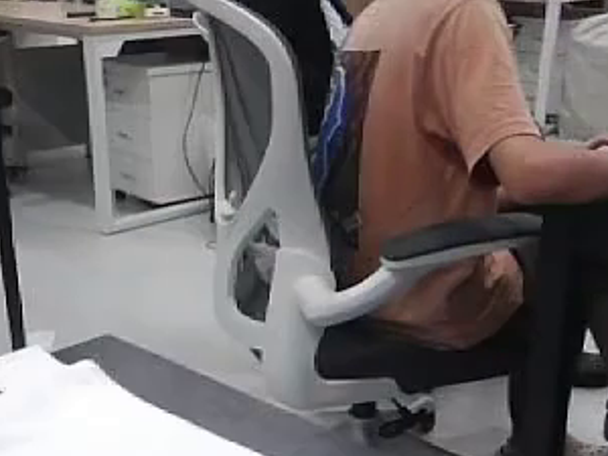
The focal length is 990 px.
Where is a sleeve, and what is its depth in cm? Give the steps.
Pixel: (473, 73)
Edges: (427, 97), (517, 71)
Apparent span = √((517 - 427)² + (97 - 71)²) = 94 px
Actual span ≈ 13.5 cm
Depth = focal length × actual span / apparent span = 990 × 13.5 / 94 = 142.2 cm
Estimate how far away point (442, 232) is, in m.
1.50
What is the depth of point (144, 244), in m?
3.58
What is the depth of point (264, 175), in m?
1.59
